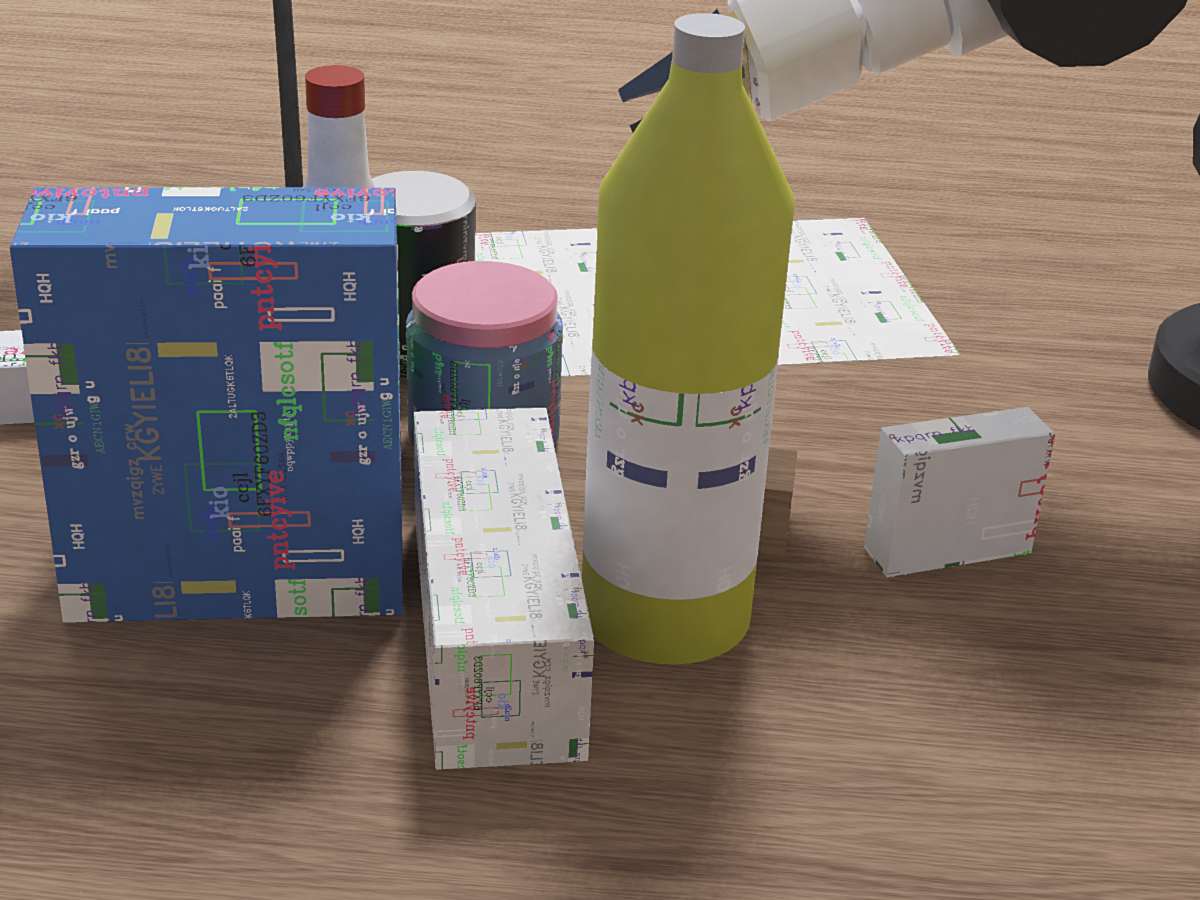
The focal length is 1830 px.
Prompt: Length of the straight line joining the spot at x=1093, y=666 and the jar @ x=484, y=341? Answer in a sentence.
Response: That's roughly 0.362 m.

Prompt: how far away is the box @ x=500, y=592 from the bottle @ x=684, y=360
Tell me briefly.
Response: Around 0.134 m, point to point.

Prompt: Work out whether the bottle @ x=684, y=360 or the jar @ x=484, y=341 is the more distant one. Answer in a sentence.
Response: The jar sits farther back.

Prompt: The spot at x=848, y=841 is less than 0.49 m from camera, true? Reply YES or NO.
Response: NO.

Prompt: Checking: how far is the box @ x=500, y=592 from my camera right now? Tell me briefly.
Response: Somewhere near 0.830 m.

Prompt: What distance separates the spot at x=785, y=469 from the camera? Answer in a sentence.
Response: The depth is 0.984 m.

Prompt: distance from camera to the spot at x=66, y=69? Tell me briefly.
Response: 1.553 m or so.

